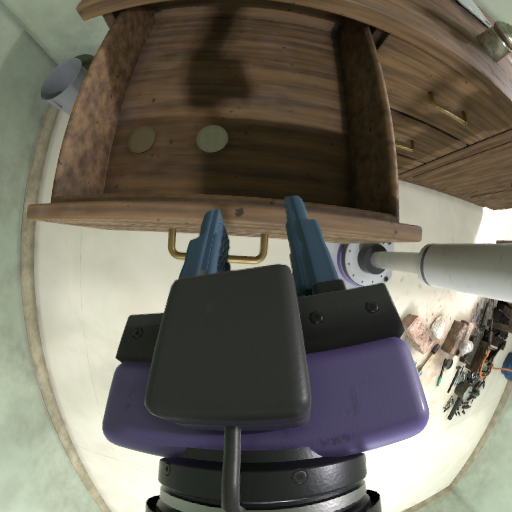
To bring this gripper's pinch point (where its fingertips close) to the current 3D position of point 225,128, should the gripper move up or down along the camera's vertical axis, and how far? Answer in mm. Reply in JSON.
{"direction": "up", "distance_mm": 181}

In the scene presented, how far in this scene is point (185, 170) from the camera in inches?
13.38

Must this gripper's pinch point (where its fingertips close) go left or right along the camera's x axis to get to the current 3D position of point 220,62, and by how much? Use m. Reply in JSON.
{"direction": "left", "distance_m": 0.065}

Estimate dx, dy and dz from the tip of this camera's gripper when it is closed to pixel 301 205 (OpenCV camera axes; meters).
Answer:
(0.027, -0.005, -0.023)

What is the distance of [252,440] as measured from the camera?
0.04 metres

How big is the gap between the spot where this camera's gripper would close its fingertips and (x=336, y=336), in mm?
108

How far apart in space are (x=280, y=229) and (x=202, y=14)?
0.53 meters

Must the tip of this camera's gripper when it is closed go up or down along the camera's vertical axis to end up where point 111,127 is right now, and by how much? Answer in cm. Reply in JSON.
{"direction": "up", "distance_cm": 19.4}

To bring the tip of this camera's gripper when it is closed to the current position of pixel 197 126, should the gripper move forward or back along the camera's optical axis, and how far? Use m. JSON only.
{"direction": "forward", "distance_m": 0.182}

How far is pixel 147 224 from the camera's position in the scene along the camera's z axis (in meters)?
0.24

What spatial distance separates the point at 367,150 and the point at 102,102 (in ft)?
1.36

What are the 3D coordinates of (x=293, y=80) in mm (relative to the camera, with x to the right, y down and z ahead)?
(68, -319, 348)

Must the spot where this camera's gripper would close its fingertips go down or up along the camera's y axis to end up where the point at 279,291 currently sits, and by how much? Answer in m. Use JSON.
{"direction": "down", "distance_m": 0.031}

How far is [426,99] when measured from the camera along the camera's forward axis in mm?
351

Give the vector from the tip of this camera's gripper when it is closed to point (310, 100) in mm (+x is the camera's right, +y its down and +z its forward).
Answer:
(97, -252, 195)

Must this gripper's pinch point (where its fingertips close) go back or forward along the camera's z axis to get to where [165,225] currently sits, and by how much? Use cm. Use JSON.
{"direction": "forward", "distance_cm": 9.2}

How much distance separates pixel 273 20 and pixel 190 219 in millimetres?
513

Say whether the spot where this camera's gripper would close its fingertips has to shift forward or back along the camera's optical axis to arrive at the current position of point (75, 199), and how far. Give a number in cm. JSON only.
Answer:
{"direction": "forward", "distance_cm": 5.9}

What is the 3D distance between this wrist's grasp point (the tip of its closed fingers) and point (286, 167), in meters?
0.23

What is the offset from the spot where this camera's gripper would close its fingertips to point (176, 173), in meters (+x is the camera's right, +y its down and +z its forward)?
(-0.122, -0.104, 0.182)
